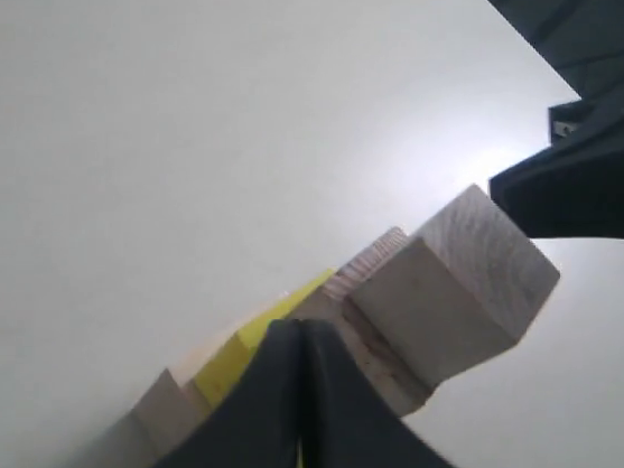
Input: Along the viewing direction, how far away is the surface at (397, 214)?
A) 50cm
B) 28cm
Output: A)
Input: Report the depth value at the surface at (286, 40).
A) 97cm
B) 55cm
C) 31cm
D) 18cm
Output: B)
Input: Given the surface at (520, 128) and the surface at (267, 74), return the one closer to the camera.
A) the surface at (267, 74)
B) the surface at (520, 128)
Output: A)
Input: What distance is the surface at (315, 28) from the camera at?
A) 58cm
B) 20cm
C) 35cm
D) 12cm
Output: A)
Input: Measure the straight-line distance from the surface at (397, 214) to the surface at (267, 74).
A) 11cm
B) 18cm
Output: B)
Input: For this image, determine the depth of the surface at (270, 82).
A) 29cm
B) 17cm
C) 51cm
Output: C)
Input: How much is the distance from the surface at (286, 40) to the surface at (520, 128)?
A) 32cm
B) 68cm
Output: A)
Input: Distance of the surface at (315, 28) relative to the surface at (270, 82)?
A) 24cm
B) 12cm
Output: B)
